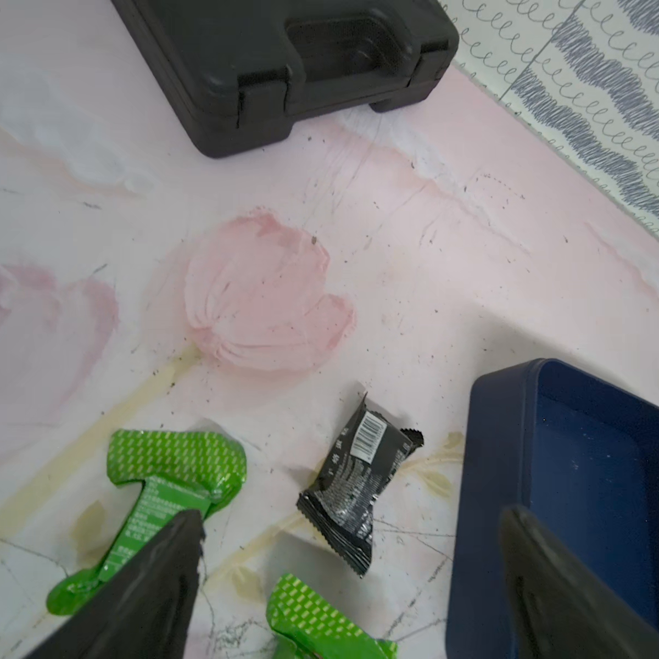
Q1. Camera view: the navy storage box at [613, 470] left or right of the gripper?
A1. Right for the navy storage box at [613, 470].

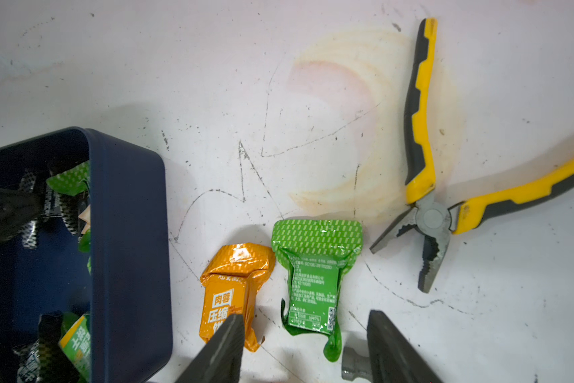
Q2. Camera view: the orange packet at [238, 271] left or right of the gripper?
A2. Left for the orange packet at [238, 271].

